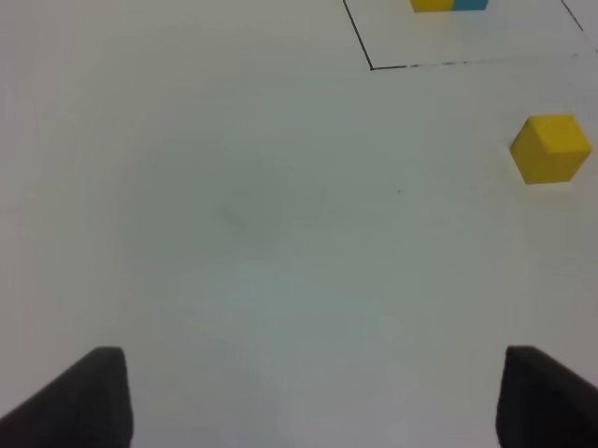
Judging by eye, the loose yellow cube at (550,147) is 43.4 cm from the camera.
Judging by eye, the spot at (213,29) is 53.9 cm from the camera.
The z-distance from the camera to the spot at (91,384) is 10.1 cm.
